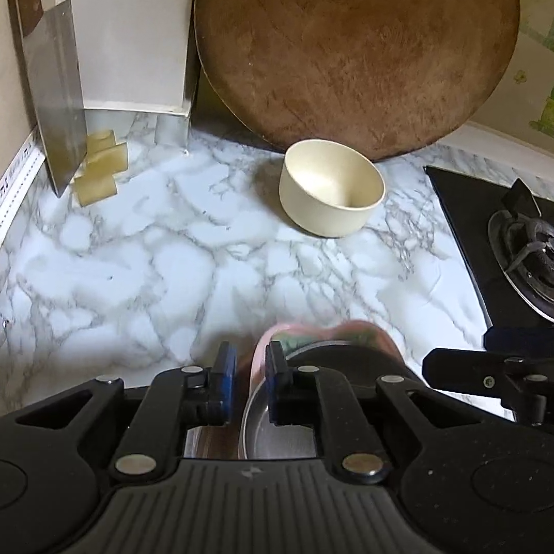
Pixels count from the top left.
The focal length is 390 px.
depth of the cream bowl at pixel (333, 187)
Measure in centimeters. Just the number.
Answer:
45.8
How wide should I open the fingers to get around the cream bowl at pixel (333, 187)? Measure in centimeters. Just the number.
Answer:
11.0
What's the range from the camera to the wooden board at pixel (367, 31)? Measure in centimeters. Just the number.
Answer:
34.7
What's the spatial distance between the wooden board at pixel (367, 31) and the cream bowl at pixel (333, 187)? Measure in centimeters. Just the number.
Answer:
19.2
